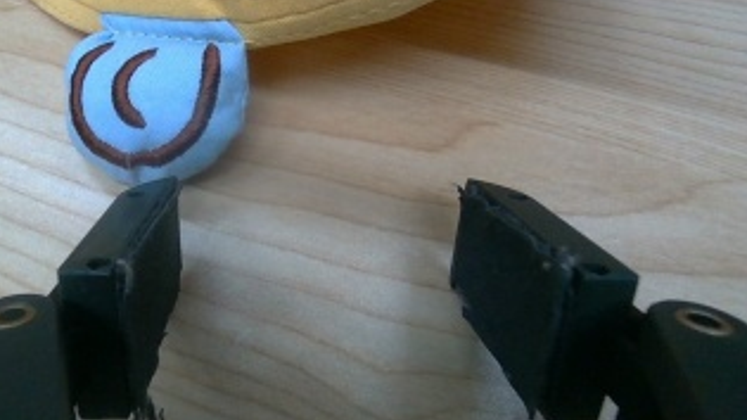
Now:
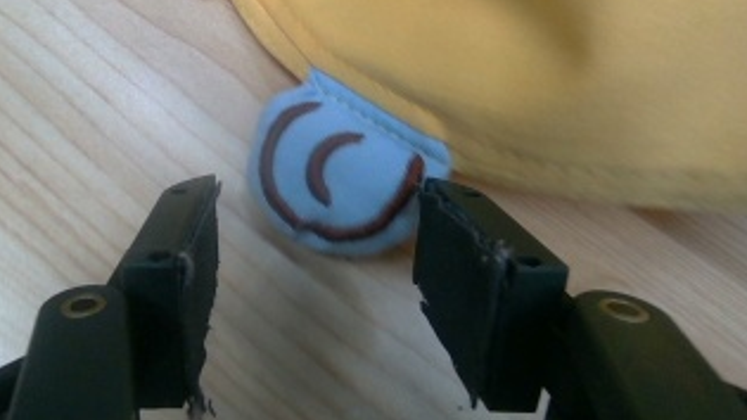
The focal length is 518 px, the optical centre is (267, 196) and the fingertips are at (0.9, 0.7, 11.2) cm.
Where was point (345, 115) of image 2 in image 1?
[138, 40]
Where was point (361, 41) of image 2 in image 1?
out of view
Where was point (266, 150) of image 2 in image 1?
[74, 100]
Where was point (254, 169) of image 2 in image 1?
[71, 126]
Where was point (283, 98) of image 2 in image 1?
[79, 49]
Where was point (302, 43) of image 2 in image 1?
out of view
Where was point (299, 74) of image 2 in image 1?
[96, 29]
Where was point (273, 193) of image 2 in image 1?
[92, 139]
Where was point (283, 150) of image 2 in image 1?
[88, 94]
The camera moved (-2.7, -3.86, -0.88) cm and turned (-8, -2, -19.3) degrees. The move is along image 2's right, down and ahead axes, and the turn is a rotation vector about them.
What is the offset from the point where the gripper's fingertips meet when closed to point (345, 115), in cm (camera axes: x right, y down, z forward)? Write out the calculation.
Match in image 1: (138, 40)
Lens distortion: small
Corrected for the turn = (138, 40) rotated by (8, 2, 19.3) degrees = (224, -74)
Disparity in y = -74 - 115 = -189 px
Pixels from centre = -74 - 196 = -270 px
Depth = (focal length * move down - pixels from centre * move ahead) / disparity = (518 * (-3.86) - (-270) * (-0.88)) / (-189) = (-1999.48 - 237.6) / (-189) = -2237.08 / (-189) = 11.8 cm
Right of the camera = (x - centre x) * depth / focal length = (345 - 267) * 11.8 / 518 = 1.8 cm
Down from the camera = (y - centre y) * depth / focal length = (115 - 196) * 11.8 / 518 = -1.8 cm
Offset = (right, down, depth) - fingertips = (1.8, -1.8, 11.8) - (0.9, 0.7, 11.2) = (0.9, -2.5, 0.6) cm
Would closing now pinch that exact spot? no
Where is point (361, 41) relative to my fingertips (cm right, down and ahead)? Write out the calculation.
Match in image 1: out of view, so can't triangulate
Depth ~ 12.0 cm
Right of the camera = (x - centre x) * depth / focal length = (361 - 267) * 12.0 / 518 = 2.2 cm
Down from the camera = (y - centre y) * depth / focal length = (41 - 196) * 12.0 / 518 = -3.6 cm
Offset = (right, down, depth) - fingertips = (2.2, -3.6, 12.0) - (0.9, 0.7, 11.2) = (1.3, -4.3, 0.8) cm
Would closing now pinch that exact spot? no
